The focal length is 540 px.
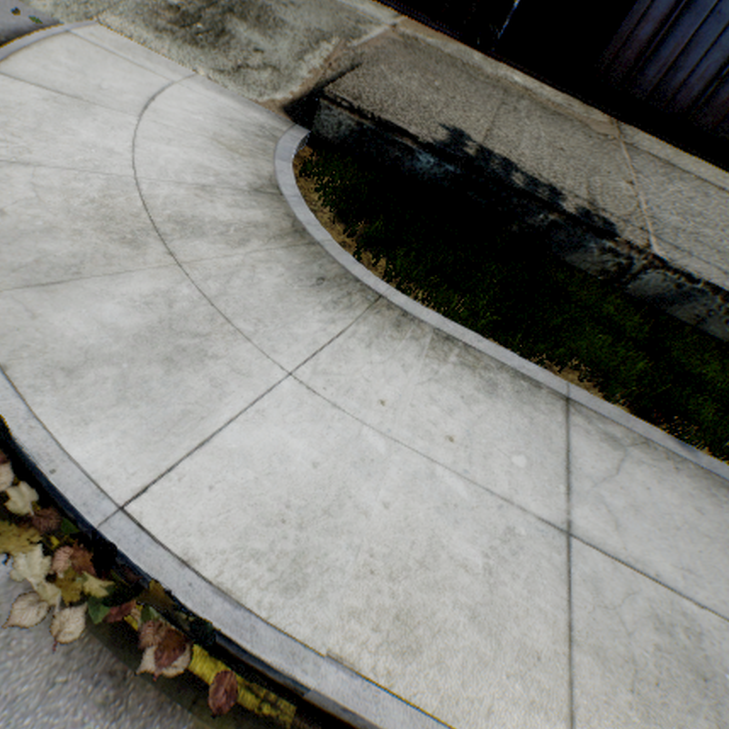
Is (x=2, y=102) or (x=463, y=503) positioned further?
(x=2, y=102)

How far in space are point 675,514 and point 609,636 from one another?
132cm

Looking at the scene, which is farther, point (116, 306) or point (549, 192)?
point (549, 192)

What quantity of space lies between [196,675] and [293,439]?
1.24 meters

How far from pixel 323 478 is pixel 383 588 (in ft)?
2.08

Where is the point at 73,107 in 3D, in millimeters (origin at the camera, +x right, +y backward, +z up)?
(-2645, -4573, 2331)

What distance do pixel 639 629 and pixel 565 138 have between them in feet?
23.0

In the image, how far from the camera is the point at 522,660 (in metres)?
2.79

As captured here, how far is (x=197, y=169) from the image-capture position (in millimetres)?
4679

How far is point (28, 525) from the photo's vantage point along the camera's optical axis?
2.38m

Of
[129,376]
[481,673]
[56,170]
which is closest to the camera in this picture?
[481,673]

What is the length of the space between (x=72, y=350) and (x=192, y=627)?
5.26 ft

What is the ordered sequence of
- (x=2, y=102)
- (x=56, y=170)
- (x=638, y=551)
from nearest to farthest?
1. (x=638, y=551)
2. (x=56, y=170)
3. (x=2, y=102)

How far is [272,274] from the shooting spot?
13.3 ft

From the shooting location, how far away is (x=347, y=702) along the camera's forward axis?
7.61 feet

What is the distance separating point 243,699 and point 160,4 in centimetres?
779

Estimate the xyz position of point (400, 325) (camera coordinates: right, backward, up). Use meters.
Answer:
(0.25, -4.27, 0.32)

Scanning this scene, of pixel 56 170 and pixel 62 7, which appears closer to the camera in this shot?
pixel 56 170

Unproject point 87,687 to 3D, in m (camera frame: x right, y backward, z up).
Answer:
(-1.11, -2.11, -1.28)

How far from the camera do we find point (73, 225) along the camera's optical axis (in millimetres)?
3556

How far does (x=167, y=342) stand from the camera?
10.5 feet

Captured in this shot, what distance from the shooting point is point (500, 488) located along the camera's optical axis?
3517 millimetres

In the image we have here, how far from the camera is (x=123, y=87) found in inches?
204
